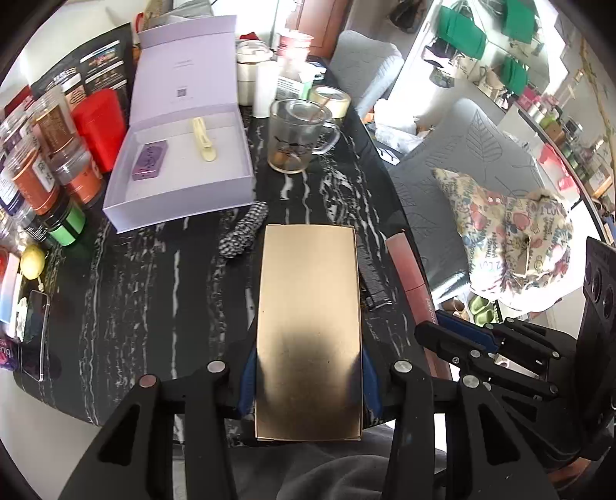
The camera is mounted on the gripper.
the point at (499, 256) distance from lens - 32.0 cm
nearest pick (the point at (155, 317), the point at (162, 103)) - The point at (155, 317)
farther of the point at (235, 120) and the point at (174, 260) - The point at (235, 120)
